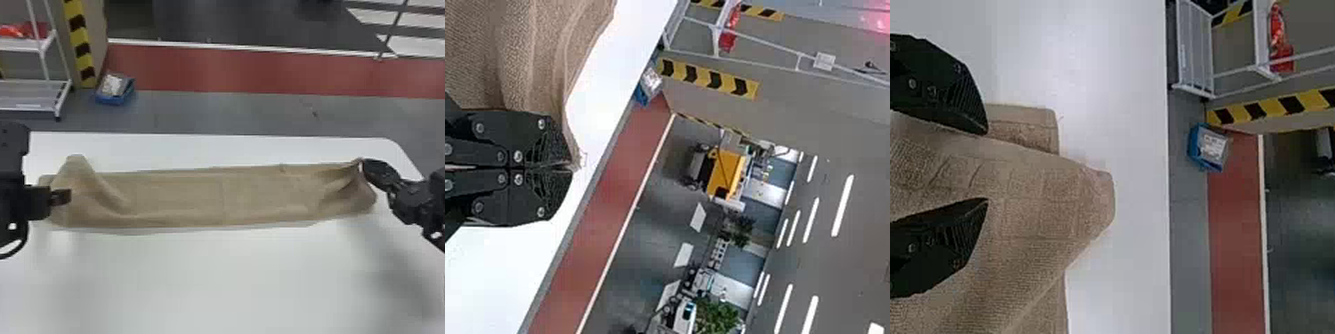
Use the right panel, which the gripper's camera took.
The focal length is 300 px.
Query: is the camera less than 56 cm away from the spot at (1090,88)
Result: yes
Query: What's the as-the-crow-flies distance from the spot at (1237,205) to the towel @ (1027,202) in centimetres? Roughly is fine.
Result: 237
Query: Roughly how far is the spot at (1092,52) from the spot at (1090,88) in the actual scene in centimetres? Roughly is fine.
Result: 4
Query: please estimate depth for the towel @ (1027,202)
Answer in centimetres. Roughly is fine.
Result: 25
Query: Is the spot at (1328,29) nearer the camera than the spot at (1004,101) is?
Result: no
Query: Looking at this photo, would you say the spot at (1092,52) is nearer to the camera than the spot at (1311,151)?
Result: yes
